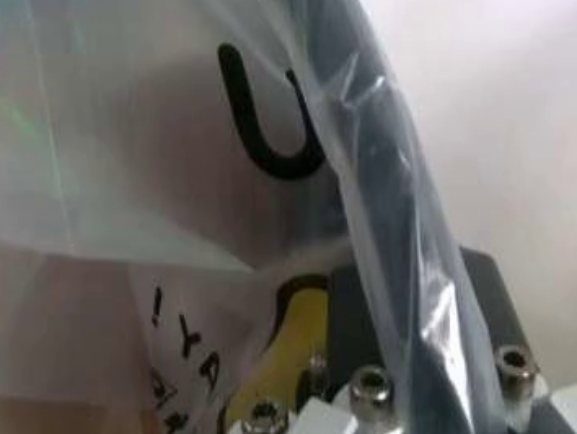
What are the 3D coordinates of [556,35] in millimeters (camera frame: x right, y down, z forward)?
(209, -107, 396)

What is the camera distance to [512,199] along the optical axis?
0.423m

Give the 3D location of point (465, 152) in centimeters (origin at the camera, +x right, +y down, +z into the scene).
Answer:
(15.5, -4.2, 45.2)

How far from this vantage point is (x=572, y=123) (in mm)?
388

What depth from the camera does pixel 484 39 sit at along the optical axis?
438mm

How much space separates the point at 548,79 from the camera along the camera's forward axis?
0.401 meters

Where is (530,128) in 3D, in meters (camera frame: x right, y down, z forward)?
(0.196, -0.054, 0.412)

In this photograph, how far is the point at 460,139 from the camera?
456 millimetres

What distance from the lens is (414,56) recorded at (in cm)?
48.7

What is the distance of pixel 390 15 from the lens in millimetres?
505

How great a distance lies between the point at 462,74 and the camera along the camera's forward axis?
0.454 metres

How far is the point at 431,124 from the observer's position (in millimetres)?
476
